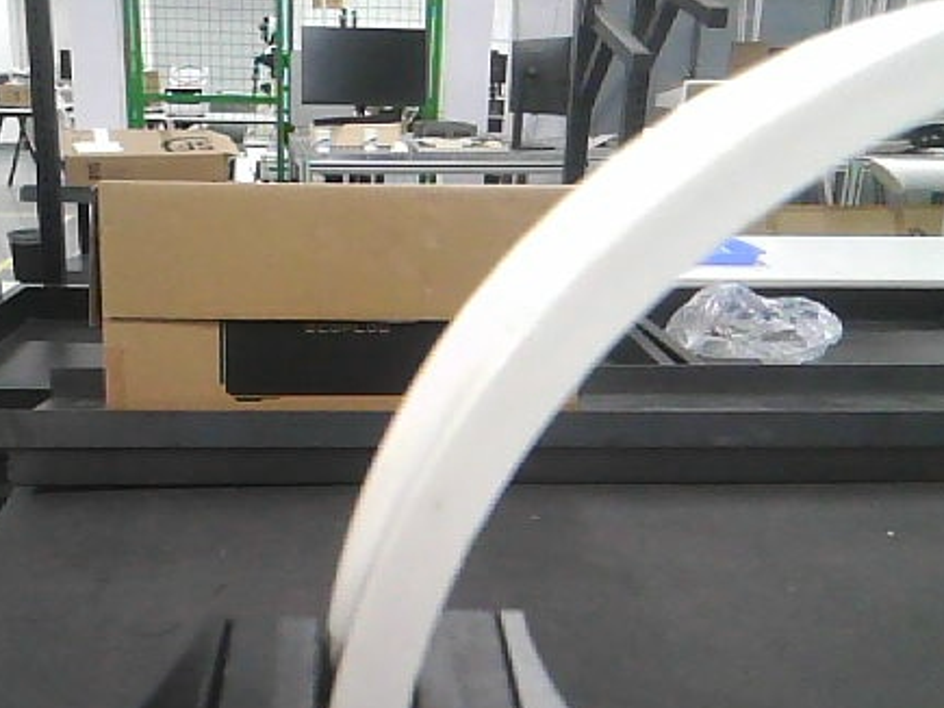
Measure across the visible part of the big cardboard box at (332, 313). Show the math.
Actual span ~ 20.4 cm
Edge pixels: (332, 185), (332, 407)
Apparent span = 407 - 185 = 222 px
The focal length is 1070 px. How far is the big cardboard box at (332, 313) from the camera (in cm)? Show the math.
Distance from the camera = focal length * actual span / apparent span = 1070 * 20.4 / 222 = 98.3 cm
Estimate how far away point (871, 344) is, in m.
1.819
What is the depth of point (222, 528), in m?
0.921
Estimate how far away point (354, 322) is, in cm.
98.0
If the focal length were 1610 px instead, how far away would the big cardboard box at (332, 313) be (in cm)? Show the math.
Distance from the camera = focal length * actual span / apparent span = 1610 * 20.4 / 222 = 147.9 cm
